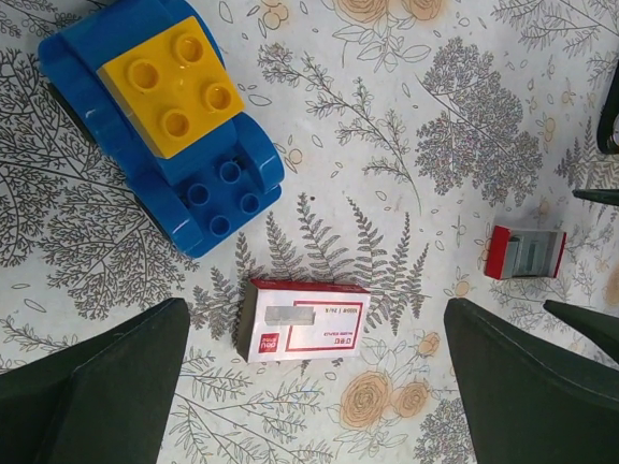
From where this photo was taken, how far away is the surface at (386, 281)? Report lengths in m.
0.276
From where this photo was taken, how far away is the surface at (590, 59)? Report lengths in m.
0.329
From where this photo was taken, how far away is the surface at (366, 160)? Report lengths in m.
0.251
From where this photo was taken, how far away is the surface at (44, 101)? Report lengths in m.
0.176
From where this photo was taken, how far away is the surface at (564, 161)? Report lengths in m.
0.338
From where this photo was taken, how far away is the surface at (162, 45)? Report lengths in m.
0.138
